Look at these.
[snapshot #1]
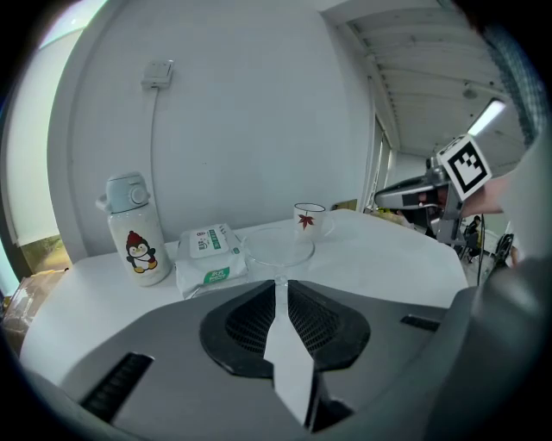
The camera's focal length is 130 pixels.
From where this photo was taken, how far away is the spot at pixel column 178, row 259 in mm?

Around 170 mm.

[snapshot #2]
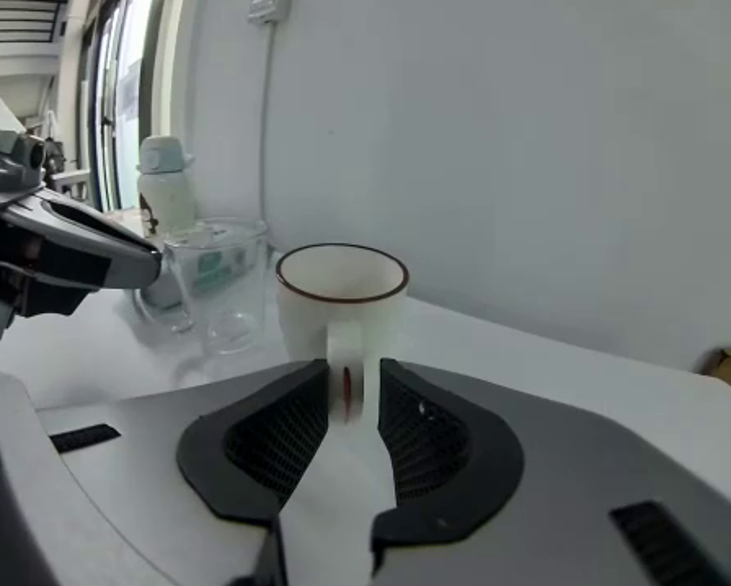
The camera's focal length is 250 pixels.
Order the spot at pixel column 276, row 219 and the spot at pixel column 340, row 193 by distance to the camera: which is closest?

The spot at pixel column 340, row 193.

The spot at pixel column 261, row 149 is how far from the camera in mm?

Around 436 mm.

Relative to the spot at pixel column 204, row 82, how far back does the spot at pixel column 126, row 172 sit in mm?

Around 862 mm.

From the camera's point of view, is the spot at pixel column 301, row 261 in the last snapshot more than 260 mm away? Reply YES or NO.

NO.

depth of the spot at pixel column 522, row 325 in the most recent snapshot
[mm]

Around 392 mm.

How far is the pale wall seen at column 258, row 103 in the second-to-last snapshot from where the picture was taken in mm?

Around 406 mm.

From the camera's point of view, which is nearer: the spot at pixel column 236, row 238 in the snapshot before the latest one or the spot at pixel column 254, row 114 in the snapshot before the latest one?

The spot at pixel column 236, row 238 in the snapshot before the latest one.

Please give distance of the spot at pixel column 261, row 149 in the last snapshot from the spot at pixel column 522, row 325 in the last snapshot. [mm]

Around 609 mm.

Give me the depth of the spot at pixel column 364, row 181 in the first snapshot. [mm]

Around 1406 mm.

